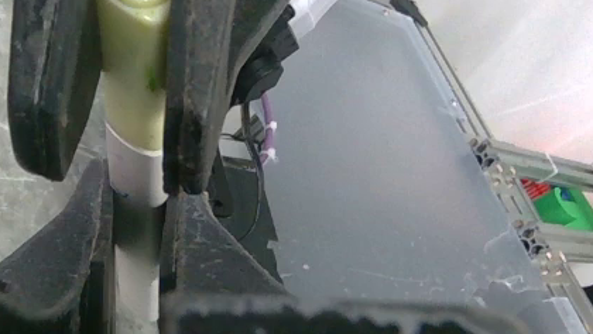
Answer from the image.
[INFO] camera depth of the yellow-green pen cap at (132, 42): 7.5 cm.
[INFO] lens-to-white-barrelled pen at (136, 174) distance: 10.1 cm.
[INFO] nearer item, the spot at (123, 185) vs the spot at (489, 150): The spot at (123, 185).
